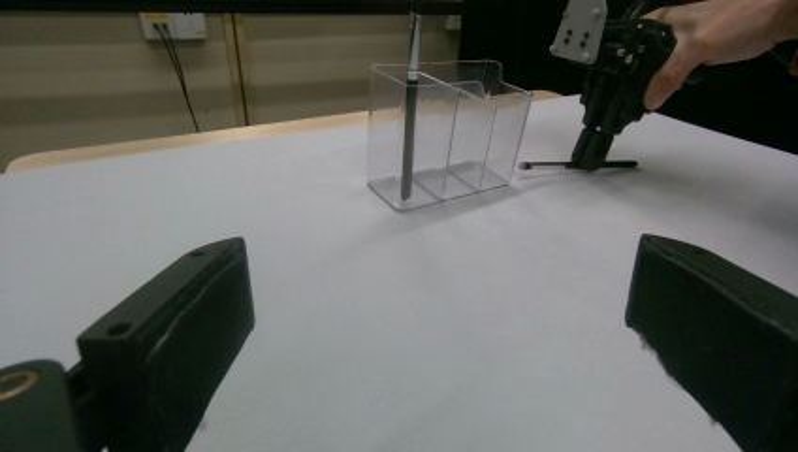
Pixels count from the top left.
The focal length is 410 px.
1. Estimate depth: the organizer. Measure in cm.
approx. 30.8 centimetres
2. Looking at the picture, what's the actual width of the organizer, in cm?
approx. 12.9 centimetres
